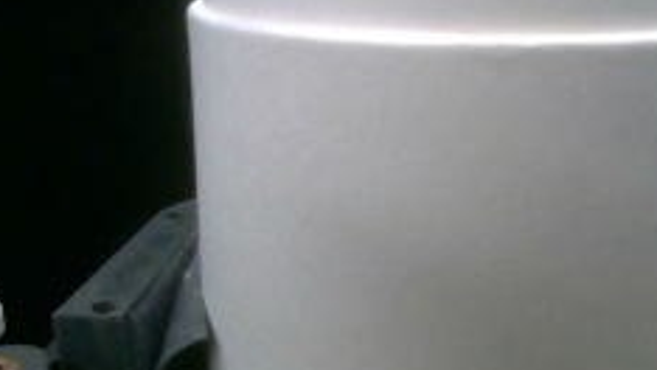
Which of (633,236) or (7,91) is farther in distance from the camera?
(7,91)

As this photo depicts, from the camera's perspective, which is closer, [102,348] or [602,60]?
[602,60]

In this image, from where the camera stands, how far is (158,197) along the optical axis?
52.54 inches

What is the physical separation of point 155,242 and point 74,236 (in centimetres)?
123.9

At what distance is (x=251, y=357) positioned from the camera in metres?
0.066

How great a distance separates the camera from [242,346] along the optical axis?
0.067 m

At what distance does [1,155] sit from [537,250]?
1.212 metres

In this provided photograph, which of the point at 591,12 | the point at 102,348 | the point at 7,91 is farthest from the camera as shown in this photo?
the point at 7,91

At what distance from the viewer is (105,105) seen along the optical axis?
121.0cm

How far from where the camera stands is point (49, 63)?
1.123 m

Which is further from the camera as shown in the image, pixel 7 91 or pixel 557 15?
pixel 7 91

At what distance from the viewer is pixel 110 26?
117.0 centimetres

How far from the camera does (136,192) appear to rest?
4.251ft

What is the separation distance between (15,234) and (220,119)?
1.232 metres

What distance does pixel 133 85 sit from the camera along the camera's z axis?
4.043 ft

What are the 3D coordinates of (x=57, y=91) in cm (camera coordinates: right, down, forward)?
(-47.7, -16.8, 114.5)

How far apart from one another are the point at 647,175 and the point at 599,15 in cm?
1.4

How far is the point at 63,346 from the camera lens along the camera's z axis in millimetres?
73

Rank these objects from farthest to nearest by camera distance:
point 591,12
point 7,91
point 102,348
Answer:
1. point 7,91
2. point 102,348
3. point 591,12

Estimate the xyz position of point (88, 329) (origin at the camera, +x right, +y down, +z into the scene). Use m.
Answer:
(-0.027, 0.016, 0.071)

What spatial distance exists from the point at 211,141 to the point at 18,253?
1.241 metres

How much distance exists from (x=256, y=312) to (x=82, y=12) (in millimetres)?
1192

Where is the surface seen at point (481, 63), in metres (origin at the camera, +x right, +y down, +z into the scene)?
(0.012, -0.009, 0.046)
